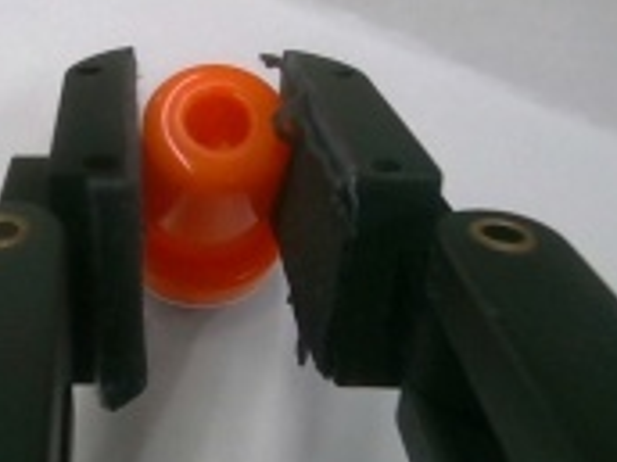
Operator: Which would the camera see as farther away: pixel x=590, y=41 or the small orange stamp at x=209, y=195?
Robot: pixel x=590, y=41
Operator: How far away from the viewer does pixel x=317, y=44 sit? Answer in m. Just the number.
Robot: 0.148
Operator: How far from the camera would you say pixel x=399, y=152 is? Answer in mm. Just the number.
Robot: 85
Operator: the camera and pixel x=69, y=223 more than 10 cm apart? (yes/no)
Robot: no
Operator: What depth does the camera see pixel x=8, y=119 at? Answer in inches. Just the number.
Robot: 4.9
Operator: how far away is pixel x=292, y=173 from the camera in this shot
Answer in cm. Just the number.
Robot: 9.8
